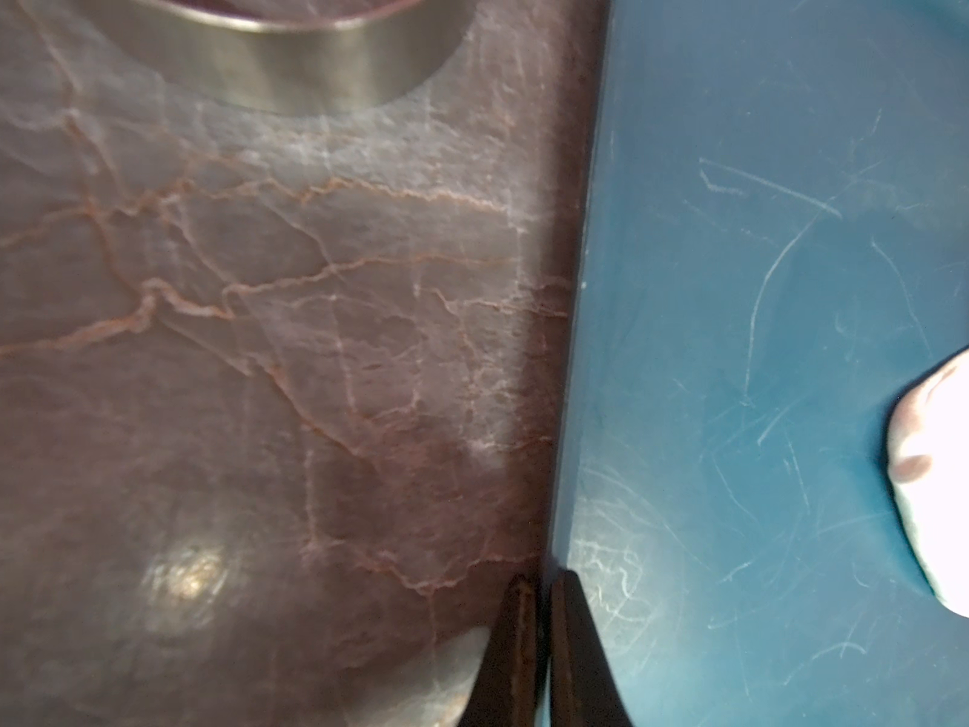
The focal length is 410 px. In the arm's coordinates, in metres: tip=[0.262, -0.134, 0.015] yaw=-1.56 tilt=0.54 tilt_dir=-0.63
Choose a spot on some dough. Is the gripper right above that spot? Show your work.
Dough: at (956, 432)
Spot straight below the gripper: (534, 577)
Offset right in the image ≈ 0.133 m
Offset up in the image ≈ 0.027 m
Image right, in the arm's axes = (cos(yaw), sin(yaw)) = (cos(-1.56), sin(-1.56)) = (0.011, -1.000)
Image up, in the arm's axes = (-sin(yaw), cos(yaw)) = (1.000, 0.011)
Move = offset right * image right + offset up * image up = 0.133 * (0.011, -1.000) + 0.027 * (1.000, 0.011) = (0.028, -0.133) m
New position = tip + move = (0.262, -0.134) + (0.028, -0.133) = (0.290, -0.267) m
Distance to move = sqrt(0.028^2 + (-0.133)^2) = 0.136 m
Lined up (within 0.02 m)? 0.136 >= 0.02, so no
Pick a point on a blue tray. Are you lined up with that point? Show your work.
Blue tray: at (859, 203)
Spot straight below the gripper: (534, 577)
Offset right in the image ≈ 0.095 m
Offset up in the image ≈ 0.091 m
Image right, in the arm's axes = (cos(yaw), sin(yaw)) = (cos(-1.56), sin(-1.56)) = (0.011, -1.000)
Image up, in the arm's axes = (-sin(yaw), cos(yaw)) = (1.000, 0.011)
Move = offset right * image right + offset up * image up = 0.095 * (0.011, -1.000) + 0.091 * (1.000, 0.011) = (0.092, -0.094) m
New position = tip + move = (0.262, -0.134) + (0.092, -0.094) = (0.354, -0.228) m
Distance to move = sqrt(0.092^2 + (-0.094)^2) = 0.132 m
Lined up (within 0.02 m)? 0.132 >= 0.02, so no
